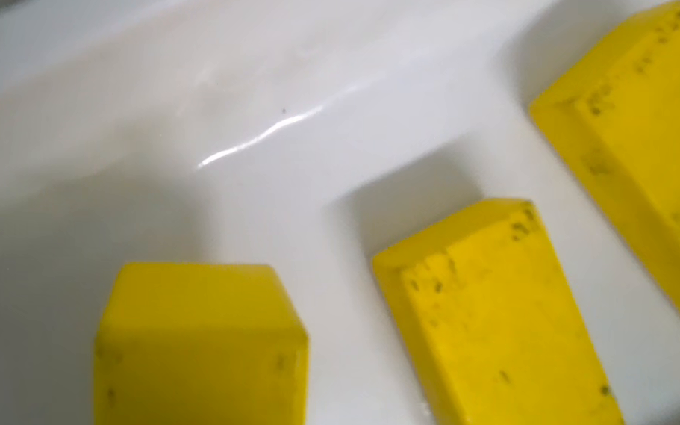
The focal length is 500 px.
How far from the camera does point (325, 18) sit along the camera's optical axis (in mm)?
104

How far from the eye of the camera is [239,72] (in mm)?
99

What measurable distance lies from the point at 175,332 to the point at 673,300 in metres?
0.111

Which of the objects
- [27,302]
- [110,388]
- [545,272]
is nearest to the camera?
[110,388]

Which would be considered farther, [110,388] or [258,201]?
[258,201]

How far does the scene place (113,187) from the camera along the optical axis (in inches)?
3.67

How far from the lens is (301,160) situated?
10.5 cm

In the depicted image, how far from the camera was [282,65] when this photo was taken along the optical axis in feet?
0.333

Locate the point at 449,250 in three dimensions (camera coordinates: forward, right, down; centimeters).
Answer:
(10.5, 1.8, 0.7)

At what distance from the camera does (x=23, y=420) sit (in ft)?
0.305

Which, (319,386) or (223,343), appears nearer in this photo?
(223,343)

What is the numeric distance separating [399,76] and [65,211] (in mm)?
73

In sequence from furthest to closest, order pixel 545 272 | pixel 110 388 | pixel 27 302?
pixel 545 272 → pixel 27 302 → pixel 110 388

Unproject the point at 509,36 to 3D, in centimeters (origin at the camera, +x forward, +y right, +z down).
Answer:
(11.6, 3.2, -3.4)

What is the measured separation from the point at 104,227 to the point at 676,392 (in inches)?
5.03

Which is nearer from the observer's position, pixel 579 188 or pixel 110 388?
pixel 110 388

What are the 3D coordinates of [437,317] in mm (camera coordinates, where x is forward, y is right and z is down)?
(105, 16, 18)

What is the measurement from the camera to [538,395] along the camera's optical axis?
113 millimetres

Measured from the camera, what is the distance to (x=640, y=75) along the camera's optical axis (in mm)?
113

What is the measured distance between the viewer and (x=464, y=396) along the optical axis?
0.355 ft

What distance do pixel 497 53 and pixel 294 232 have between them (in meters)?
0.054

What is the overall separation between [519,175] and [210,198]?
65 mm

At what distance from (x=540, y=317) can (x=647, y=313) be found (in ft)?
0.116
